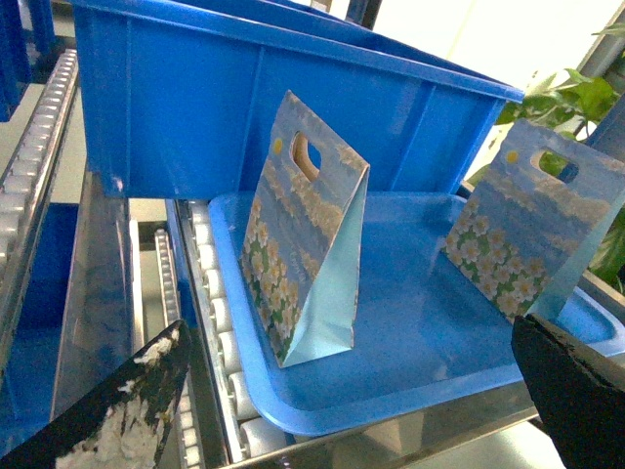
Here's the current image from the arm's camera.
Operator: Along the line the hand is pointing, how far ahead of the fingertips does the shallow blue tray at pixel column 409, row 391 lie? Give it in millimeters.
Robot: 87
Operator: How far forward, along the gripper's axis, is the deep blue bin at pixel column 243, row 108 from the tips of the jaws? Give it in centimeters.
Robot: 29.6
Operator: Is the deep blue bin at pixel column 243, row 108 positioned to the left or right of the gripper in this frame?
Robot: left
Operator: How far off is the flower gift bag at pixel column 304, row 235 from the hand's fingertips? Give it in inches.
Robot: 5.9
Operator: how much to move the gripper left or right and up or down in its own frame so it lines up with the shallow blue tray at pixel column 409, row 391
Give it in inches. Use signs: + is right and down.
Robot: (1.8, 5.1)
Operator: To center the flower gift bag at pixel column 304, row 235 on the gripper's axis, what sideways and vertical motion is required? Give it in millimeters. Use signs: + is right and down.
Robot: (-19, 51)
